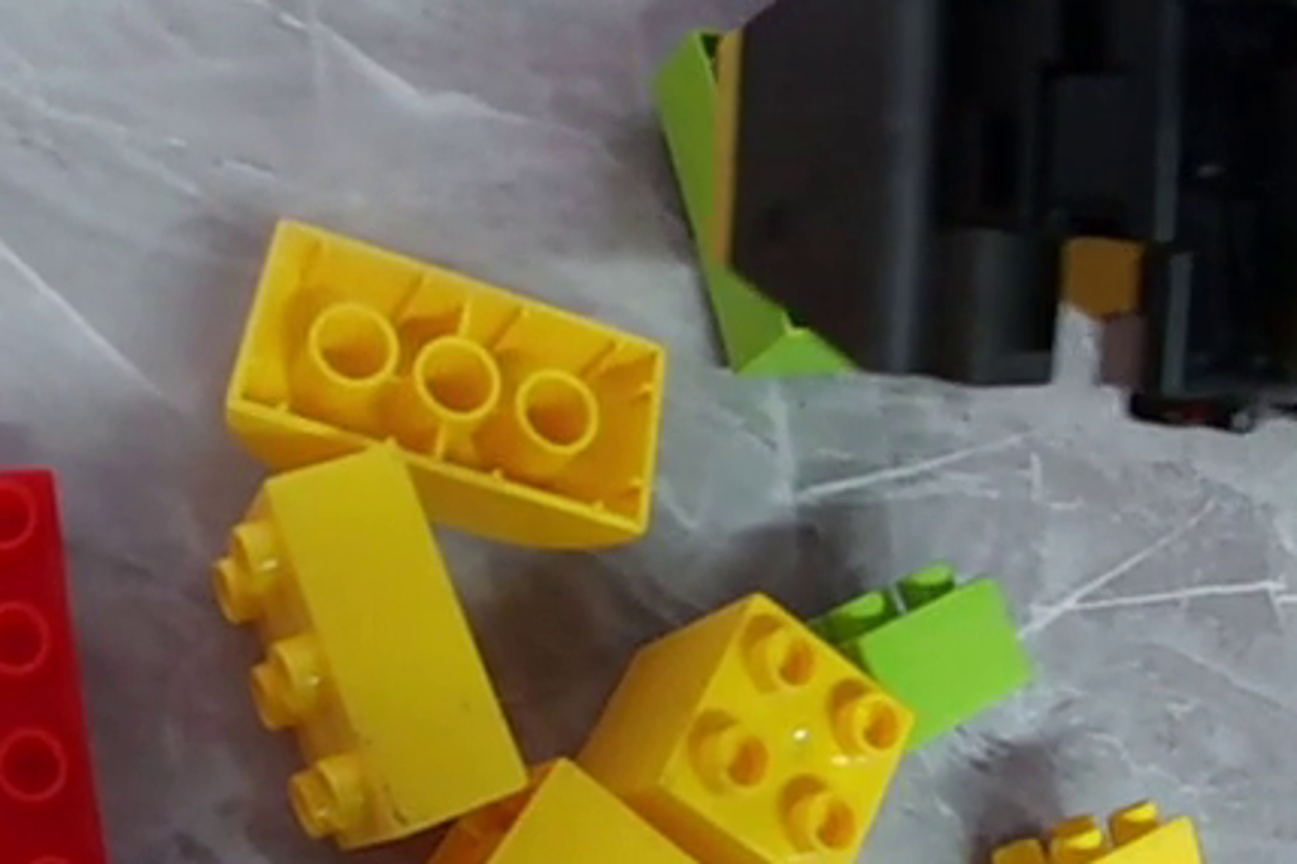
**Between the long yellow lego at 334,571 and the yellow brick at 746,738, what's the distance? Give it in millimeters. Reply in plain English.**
The real-world distance between the long yellow lego at 334,571 and the yellow brick at 746,738 is approximately 57 millimeters.

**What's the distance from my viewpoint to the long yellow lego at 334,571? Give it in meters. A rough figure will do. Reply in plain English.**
The long yellow lego at 334,571 appears at a camera distance of 0.16 meters.

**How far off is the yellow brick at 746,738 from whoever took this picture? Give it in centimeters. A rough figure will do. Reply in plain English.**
Looking through the camera, the yellow brick at 746,738 is about 16 centimeters away.

